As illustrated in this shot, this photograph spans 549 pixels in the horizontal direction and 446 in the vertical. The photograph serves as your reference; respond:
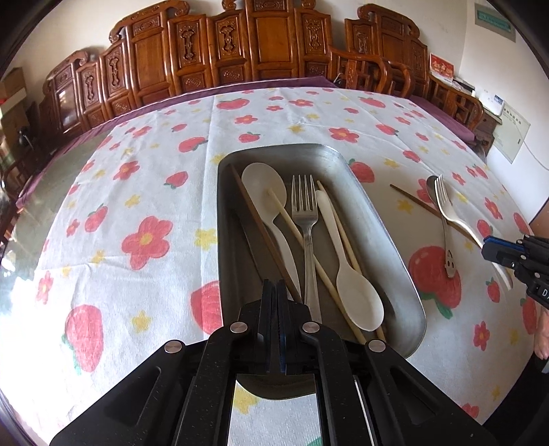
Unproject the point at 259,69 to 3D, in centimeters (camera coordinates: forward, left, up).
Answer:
(90.5, 8.3, 90.5)

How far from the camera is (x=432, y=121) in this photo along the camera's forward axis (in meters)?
0.439

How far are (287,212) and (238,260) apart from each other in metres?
0.071

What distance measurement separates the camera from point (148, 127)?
15.56 inches

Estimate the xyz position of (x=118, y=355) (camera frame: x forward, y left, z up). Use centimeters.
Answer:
(12.9, 14.2, -11.2)

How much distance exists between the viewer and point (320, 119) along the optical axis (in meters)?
0.363

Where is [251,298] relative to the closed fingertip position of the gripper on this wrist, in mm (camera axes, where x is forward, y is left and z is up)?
(37, 19, -19)

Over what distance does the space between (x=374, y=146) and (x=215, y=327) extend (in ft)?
1.137

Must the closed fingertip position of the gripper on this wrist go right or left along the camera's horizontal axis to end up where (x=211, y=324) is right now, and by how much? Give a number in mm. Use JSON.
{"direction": "left", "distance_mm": 50}

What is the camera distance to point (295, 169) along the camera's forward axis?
22.3 centimetres

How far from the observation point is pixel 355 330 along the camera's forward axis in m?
0.143

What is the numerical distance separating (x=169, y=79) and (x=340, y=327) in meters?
1.323

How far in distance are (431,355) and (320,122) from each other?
0.395 metres

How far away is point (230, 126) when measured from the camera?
1.144 feet

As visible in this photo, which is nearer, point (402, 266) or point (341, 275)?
point (402, 266)

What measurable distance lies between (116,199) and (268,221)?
9.45 inches

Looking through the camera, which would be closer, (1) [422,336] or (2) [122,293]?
(1) [422,336]

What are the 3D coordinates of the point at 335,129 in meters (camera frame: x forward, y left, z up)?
(0.337, -0.111, 0.187)

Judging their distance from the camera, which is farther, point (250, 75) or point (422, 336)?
point (250, 75)

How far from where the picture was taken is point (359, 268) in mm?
175

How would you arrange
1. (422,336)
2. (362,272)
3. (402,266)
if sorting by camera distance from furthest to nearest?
1. (362,272)
2. (402,266)
3. (422,336)

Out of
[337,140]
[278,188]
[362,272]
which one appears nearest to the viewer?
[362,272]

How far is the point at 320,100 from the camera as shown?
43.4 cm

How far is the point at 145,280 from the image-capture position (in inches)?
6.94

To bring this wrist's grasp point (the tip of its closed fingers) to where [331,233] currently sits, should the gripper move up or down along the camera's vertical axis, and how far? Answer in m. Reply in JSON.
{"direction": "up", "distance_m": 0.035}

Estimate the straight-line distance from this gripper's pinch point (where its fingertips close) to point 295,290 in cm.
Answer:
2.1
